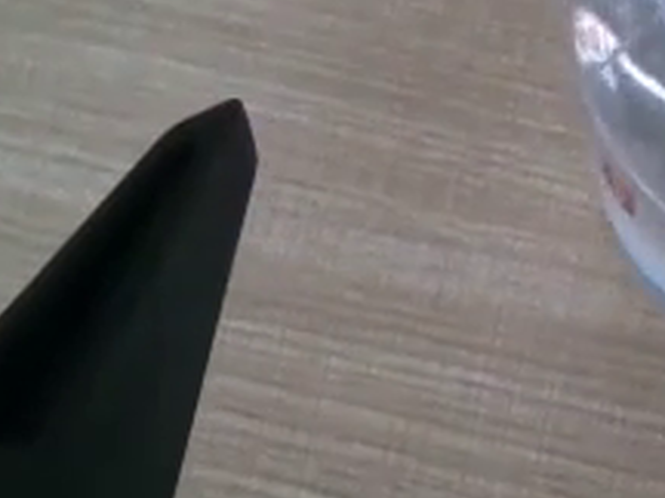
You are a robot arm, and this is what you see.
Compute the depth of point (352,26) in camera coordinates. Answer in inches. 11.1
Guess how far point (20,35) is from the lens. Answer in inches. 11.9
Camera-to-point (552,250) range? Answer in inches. 10.4
